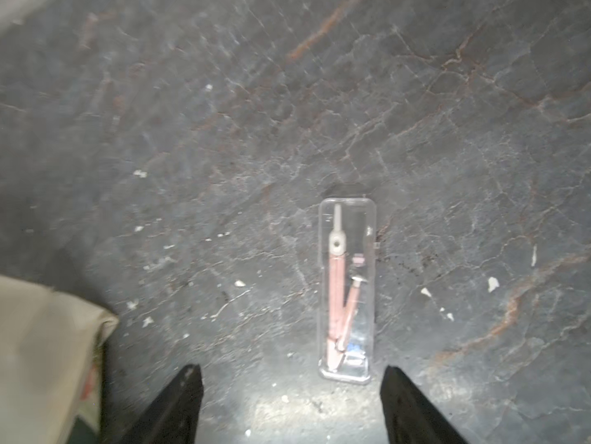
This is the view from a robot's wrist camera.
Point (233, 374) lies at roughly 25.9 cm from the camera.
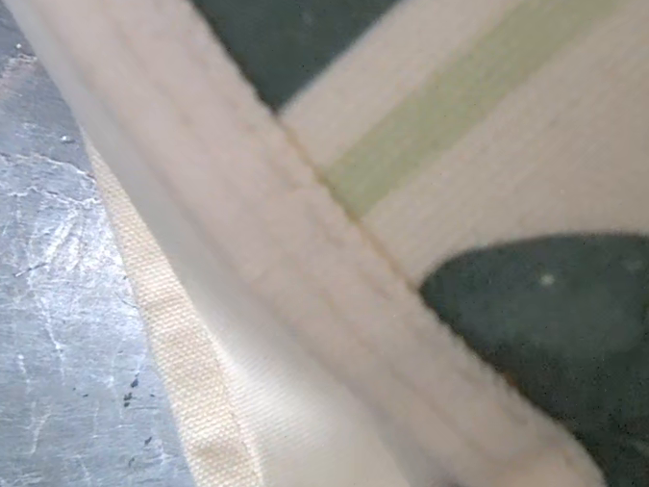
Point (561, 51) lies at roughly 5.9 cm from the camera.
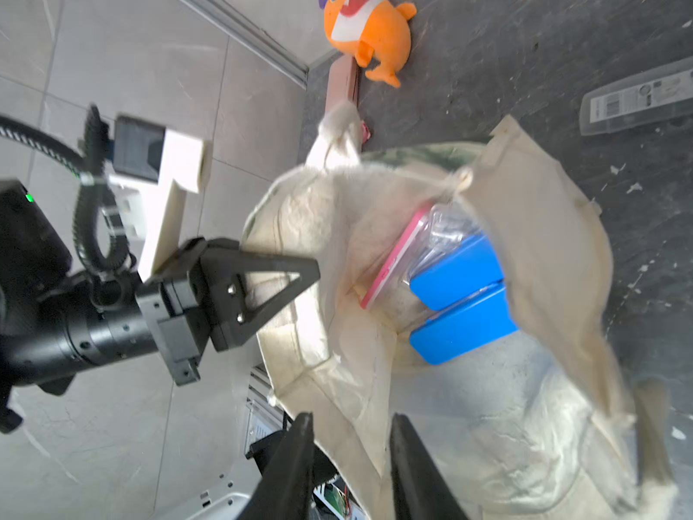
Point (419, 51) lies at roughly 49.0 cm from the camera.
